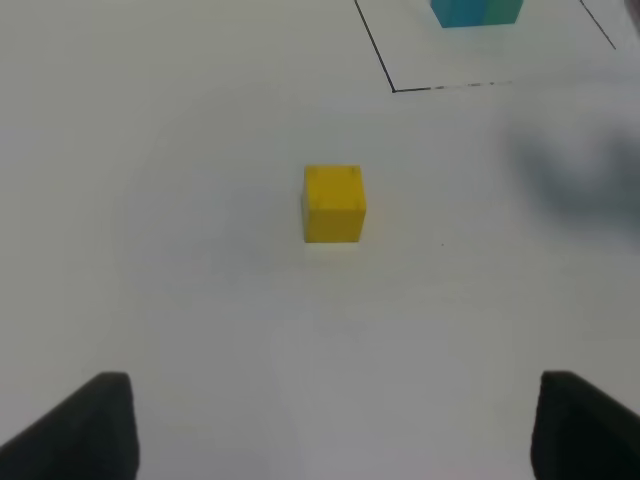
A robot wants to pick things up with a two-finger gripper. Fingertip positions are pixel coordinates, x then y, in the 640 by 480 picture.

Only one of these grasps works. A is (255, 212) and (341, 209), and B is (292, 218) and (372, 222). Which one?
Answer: B

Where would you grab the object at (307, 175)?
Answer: [[287, 213], [373, 214]]

